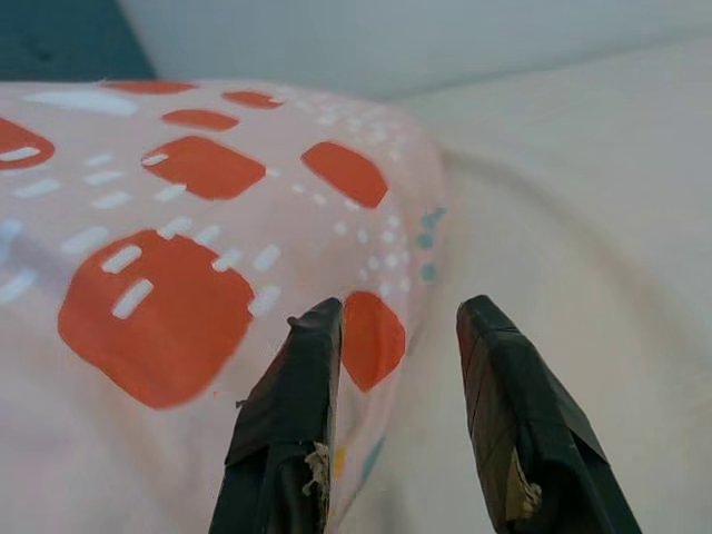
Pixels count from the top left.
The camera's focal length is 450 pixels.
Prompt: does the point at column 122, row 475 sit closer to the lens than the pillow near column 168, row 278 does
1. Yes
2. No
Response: 1. Yes

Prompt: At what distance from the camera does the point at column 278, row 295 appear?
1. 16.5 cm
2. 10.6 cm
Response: 1. 16.5 cm

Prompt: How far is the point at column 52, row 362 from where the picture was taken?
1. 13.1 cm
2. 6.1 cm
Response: 1. 13.1 cm

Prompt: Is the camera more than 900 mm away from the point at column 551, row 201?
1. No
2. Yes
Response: 1. No

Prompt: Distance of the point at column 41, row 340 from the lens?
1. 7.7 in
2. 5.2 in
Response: 2. 5.2 in

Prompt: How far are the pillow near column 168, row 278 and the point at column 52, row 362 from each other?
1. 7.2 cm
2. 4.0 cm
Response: 2. 4.0 cm

